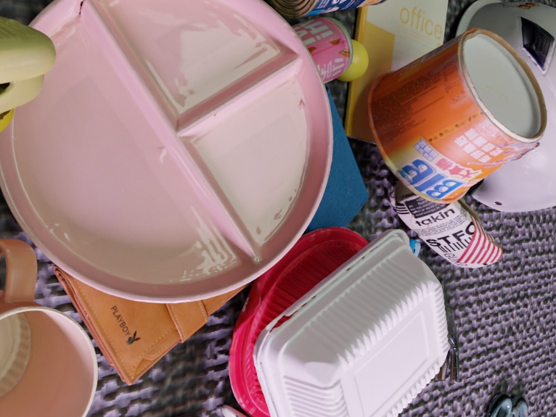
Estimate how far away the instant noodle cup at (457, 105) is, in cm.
64.3
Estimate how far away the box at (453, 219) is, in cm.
74.5
